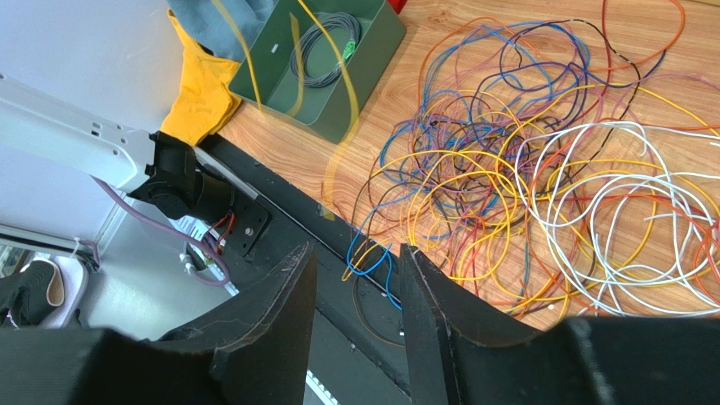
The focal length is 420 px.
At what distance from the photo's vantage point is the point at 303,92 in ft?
2.01

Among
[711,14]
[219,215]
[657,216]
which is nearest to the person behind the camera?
[657,216]

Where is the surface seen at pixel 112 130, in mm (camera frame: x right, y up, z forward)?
(-271, 78, 451)

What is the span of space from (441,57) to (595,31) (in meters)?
0.16

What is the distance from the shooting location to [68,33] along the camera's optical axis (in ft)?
2.14

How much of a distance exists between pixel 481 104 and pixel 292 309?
15.52 inches

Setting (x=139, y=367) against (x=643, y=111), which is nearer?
(x=139, y=367)

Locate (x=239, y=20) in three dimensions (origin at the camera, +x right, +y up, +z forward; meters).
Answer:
(-0.180, 0.272, 0.622)

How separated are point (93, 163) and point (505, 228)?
433 millimetres

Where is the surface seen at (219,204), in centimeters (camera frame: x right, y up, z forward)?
(-19.5, -0.3, 57.7)

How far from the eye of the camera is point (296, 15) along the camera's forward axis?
62.9 cm

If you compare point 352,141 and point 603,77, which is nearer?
point 603,77

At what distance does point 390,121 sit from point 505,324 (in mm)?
446

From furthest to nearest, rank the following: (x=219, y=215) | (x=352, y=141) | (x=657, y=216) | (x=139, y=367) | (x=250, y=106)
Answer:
(x=250, y=106), (x=219, y=215), (x=352, y=141), (x=657, y=216), (x=139, y=367)

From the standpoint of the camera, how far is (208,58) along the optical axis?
657 mm

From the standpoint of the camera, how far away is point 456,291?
0.319 ft

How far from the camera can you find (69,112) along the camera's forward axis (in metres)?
0.42

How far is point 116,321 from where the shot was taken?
2.249 ft

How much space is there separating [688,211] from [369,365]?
0.30 meters

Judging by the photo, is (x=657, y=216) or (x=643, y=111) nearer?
(x=657, y=216)

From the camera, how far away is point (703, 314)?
28.6 cm

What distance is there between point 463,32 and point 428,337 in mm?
475

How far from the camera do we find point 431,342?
80 millimetres
